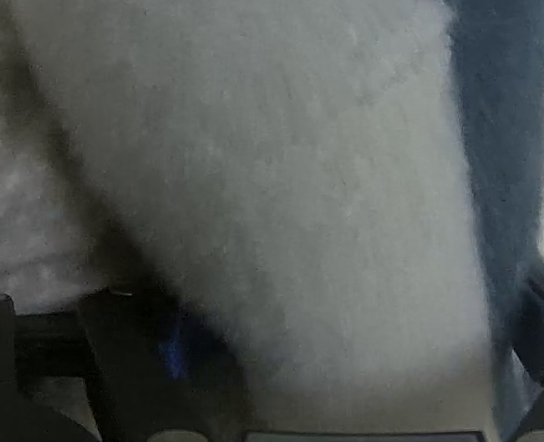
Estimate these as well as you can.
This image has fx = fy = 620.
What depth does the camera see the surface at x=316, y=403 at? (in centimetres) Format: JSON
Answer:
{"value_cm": 10}
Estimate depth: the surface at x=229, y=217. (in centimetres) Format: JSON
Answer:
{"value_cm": 9}
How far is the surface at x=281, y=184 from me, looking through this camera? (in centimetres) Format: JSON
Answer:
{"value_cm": 9}
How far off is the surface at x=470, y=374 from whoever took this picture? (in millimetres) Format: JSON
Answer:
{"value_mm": 100}
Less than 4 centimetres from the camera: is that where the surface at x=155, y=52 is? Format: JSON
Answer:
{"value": false}
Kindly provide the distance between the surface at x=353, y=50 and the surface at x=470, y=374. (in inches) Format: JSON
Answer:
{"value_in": 2}
